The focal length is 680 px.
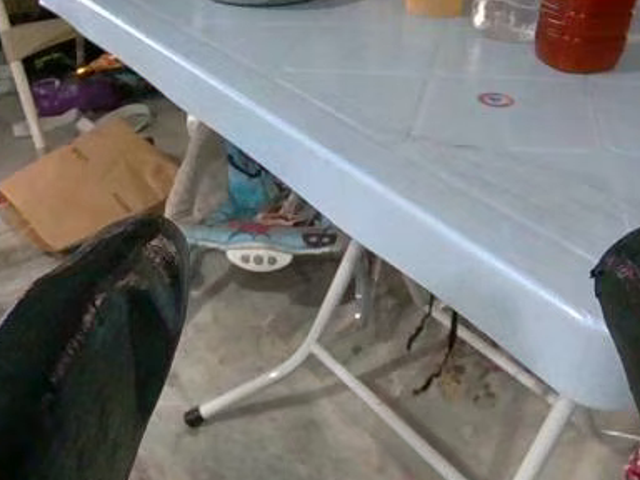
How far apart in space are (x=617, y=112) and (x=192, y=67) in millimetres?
274

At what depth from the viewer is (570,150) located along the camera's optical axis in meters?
0.345

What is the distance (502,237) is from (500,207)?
2.4cm

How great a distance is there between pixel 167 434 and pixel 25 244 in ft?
2.091

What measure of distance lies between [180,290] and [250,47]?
41.8 centimetres

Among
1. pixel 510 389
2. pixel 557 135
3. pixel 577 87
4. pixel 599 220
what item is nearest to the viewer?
pixel 599 220

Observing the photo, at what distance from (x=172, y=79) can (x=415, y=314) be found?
0.863 meters

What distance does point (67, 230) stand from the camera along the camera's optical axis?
51.72 inches

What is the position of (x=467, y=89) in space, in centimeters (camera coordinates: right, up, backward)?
(9.2, 9.4, -41.5)

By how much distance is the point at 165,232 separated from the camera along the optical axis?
3.65 inches

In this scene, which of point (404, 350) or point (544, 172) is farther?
point (404, 350)

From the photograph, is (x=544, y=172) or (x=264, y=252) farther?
(x=264, y=252)

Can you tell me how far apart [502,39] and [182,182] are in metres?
0.838

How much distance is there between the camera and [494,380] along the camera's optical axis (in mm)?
1132

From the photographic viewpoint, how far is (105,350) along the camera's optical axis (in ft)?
0.237

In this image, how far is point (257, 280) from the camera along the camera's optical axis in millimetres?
1351

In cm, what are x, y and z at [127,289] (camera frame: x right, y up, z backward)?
(-2.2, -0.6, -7.7)

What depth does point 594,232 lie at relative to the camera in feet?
0.910

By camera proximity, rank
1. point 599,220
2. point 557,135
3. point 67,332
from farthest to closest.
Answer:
point 557,135 > point 599,220 > point 67,332

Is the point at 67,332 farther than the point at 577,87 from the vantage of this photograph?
No

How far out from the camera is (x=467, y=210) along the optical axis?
294 millimetres

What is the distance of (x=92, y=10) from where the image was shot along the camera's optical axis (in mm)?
597

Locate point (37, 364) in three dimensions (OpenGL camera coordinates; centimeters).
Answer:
(-2.6, -1.1, -6.3)
